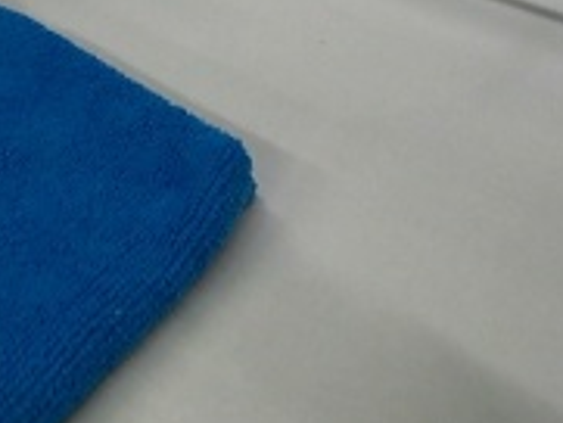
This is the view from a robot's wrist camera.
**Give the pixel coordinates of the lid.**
not in view

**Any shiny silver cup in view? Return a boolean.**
false

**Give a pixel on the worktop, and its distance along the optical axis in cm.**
<455, 206>, 16.2cm

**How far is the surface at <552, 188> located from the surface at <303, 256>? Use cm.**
6.0

